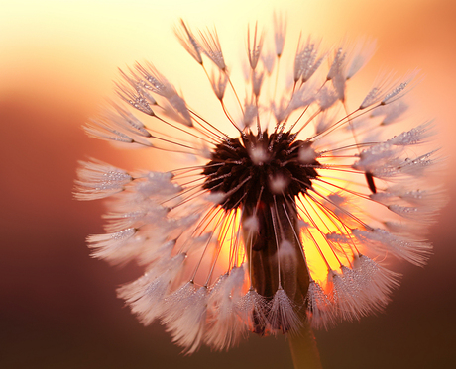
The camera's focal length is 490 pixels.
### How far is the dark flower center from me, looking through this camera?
About 6.0 cm

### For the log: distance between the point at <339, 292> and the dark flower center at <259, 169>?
About 1.8 cm

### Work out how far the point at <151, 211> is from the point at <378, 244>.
About 2.9 cm

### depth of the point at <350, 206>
About 6.4 cm

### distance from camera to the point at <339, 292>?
About 6.0 cm

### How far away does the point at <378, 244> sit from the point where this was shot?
About 6.2 cm

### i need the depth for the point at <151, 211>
About 6.2 cm

